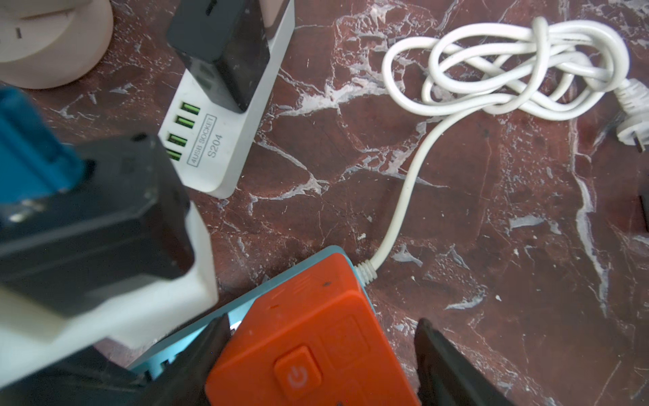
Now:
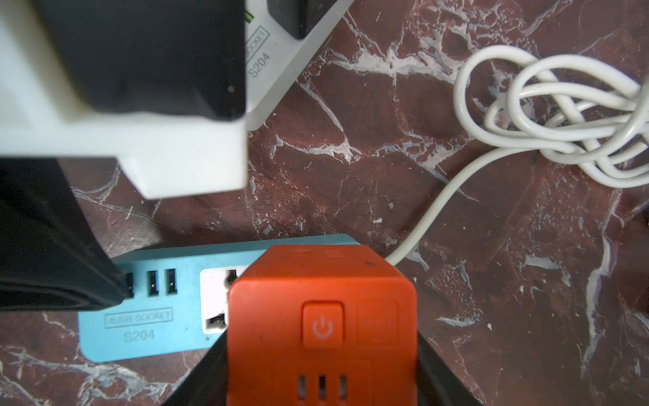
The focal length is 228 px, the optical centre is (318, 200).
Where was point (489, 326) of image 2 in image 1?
[497, 297]
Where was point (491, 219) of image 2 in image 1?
[465, 198]
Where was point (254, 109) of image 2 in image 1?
[220, 186]
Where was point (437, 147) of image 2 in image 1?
[394, 152]
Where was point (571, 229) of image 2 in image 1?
[543, 181]
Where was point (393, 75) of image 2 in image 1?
[336, 106]
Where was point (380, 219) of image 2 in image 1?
[364, 234]
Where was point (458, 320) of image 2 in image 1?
[466, 302]
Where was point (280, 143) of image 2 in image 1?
[255, 199]
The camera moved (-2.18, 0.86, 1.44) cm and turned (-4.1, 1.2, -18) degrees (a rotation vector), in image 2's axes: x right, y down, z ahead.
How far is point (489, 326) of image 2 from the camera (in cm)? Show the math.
In image 1: (497, 297)
Lens distortion: small, but non-square pixels can throw off triangulation
Estimated depth ≈ 18.5 cm
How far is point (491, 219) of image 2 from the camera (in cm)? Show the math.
In image 1: (465, 198)
Lens distortion: small
Without the rotation = (465, 198) rotated by (4.1, -1.2, 18) degrees = (454, 226)
Disparity in x = 454 - 491 = -37 px
Pixels from centre = 454 - 318 = 136 px
Depth = (focal length × move right - pixels from centre × move ahead) / disparity = (228 × (-2.18) - 136 × 1.44) / (-37) = (-497.04 - 195.84) / (-37) = -692.88 / (-37) = 18.7 cm
